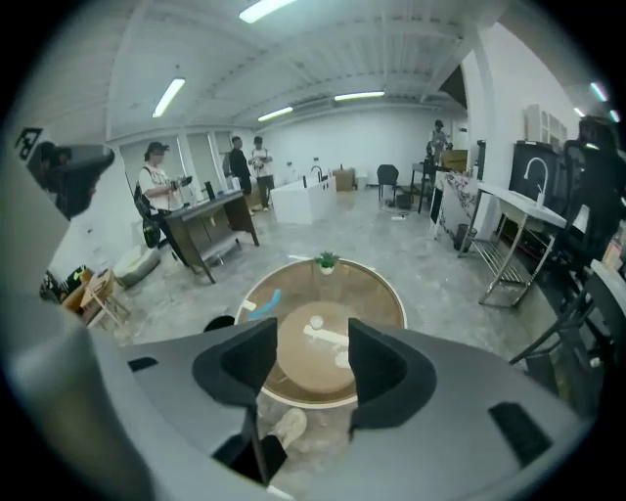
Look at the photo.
how far away is the blue scrap at pixel column 275, row 297 from the camera in this shot
Answer:
0.53 metres
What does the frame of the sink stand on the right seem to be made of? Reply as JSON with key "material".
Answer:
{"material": "metal"}
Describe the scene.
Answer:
A gripper with two dark fingers is held over a round table in a large, white-walled room with a grey floor. A few small items, including a green plant and something curved and blue, sit on the table. Several people stand in the background among tables, a sink and chairs.
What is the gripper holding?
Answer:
The gripper isn't holding anything; its jaws are open and empty.
